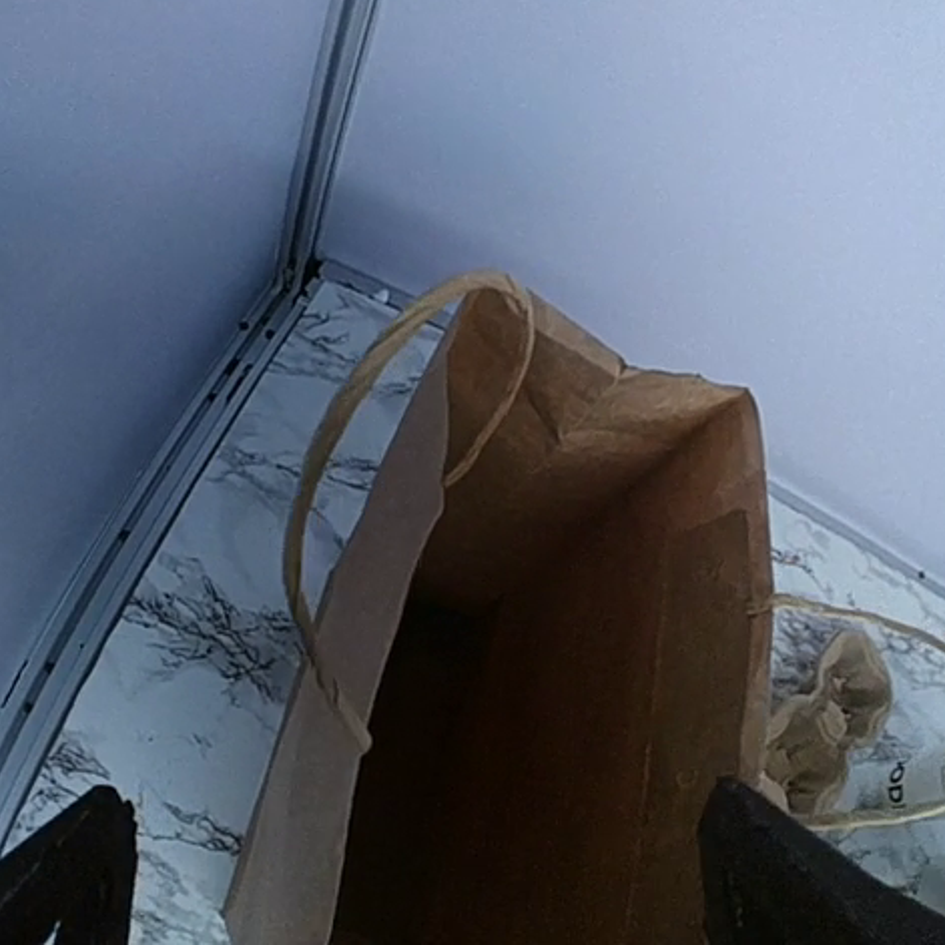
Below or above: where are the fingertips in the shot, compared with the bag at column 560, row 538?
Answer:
below
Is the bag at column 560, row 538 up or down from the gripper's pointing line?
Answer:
down
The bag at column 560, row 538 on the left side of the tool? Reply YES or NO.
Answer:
NO
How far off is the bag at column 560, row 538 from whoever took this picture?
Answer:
0.358 meters
